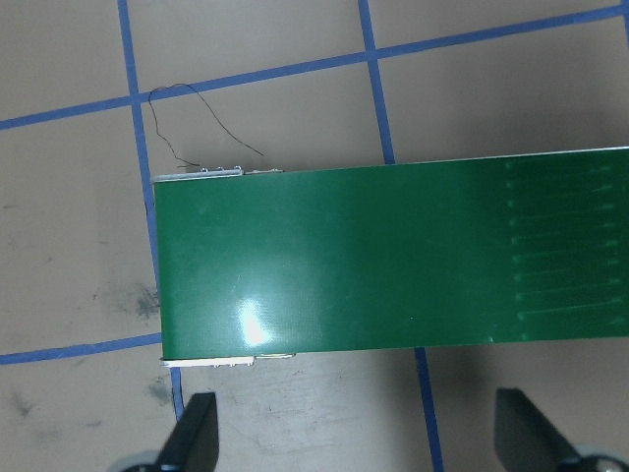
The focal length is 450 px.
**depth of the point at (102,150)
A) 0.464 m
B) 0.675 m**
A

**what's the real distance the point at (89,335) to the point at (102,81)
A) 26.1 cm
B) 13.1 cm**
A

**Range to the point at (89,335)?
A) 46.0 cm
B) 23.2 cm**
A

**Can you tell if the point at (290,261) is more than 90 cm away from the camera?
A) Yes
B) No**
B

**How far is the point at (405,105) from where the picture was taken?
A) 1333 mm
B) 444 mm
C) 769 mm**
B

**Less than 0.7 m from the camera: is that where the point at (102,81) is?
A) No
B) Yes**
B

